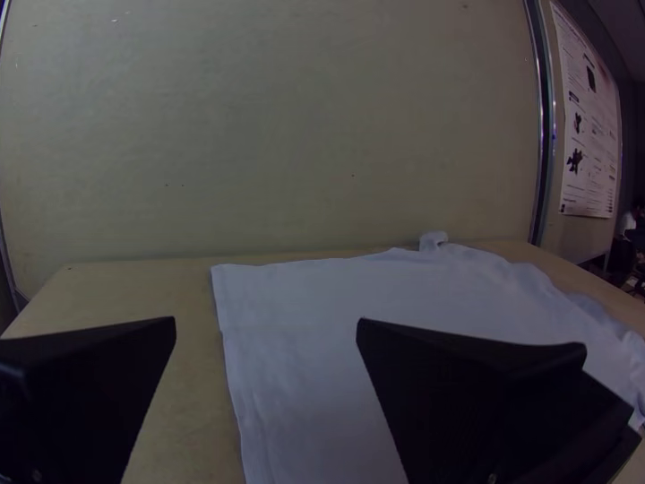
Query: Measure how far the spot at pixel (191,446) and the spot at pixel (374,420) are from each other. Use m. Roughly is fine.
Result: About 0.14 meters.
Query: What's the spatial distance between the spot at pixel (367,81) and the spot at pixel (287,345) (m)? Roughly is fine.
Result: About 0.53 meters.
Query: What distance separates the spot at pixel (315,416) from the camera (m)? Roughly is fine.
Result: About 0.22 meters.
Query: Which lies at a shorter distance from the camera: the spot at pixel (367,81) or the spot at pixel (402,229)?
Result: The spot at pixel (367,81).
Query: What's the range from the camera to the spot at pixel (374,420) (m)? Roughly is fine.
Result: About 0.22 meters.
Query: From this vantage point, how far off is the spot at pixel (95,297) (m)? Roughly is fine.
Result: About 0.33 meters.
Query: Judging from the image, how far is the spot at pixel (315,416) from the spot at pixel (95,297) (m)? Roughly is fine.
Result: About 0.33 meters.
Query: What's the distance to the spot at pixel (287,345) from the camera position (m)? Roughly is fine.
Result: About 0.30 meters.
